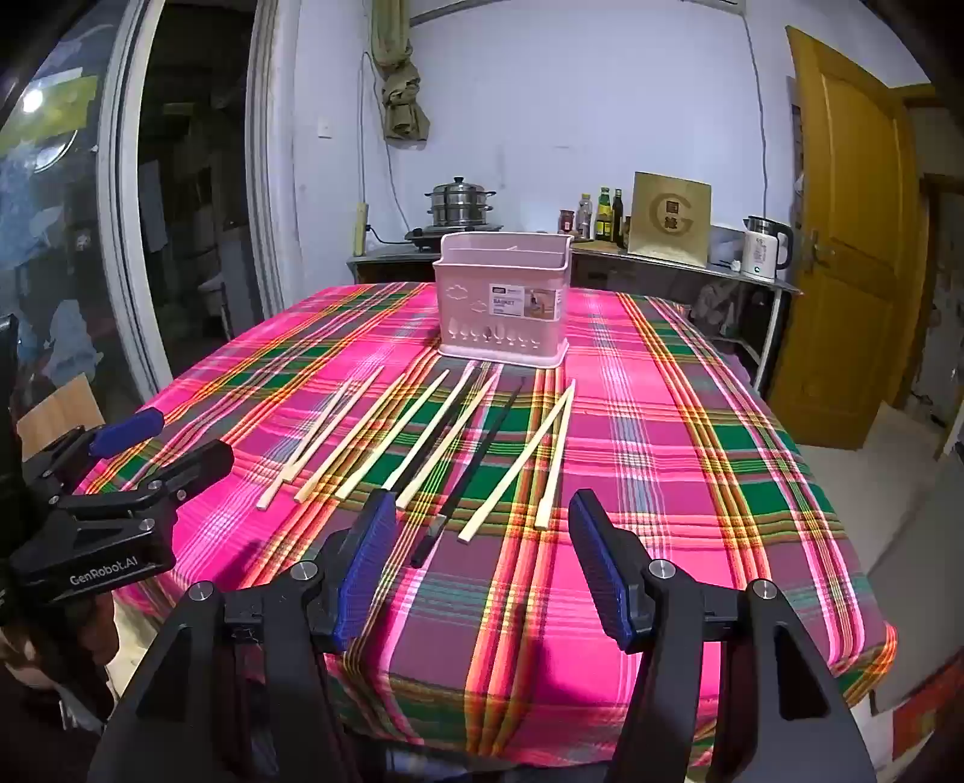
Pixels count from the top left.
From the viewpoint of this photo, the gold box at <670, 210> is 100.6 centimeters away.
The width across the pale pink utensil holder at <503, 286> works out to 14.1 centimeters.
Between the white kettle at <768, 240> and the black chopstick at <426, 545>, the one closer to the camera is the black chopstick.
Along the camera's viewing axis, the pale pink utensil holder at <503, 286> is 36.8 centimeters out.
